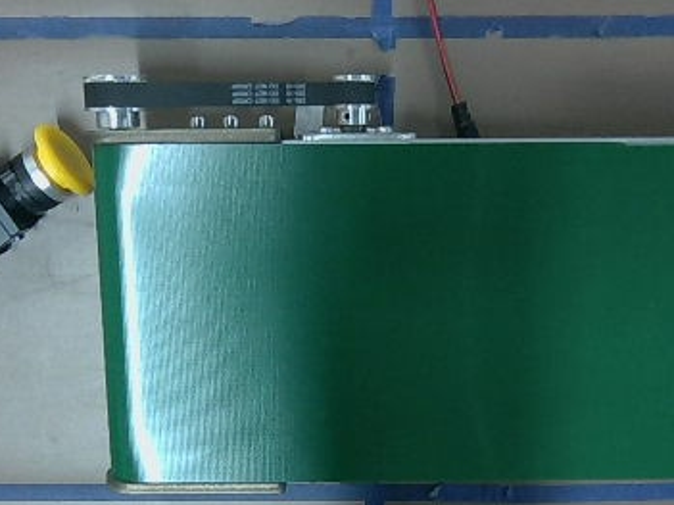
Quick one: depth of pixel 408,8? About 43.0 centimetres.
Estimate the distance from the camera to pixel 206,331. About 37.8 centimetres.
Can you tell how far pixel 502,239 is from the camera? About 37.7 centimetres.
which of pixel 24,350 and pixel 436,425 does the camera see from farther away Pixel 24,350.
What's the length of the vector from pixel 285,421 to pixel 436,425? About 6.6 centimetres.
What's the distance from my viewpoint to pixel 465,431? About 38.9 centimetres.
Pixel 285,421 — depth? About 38.5 centimetres.
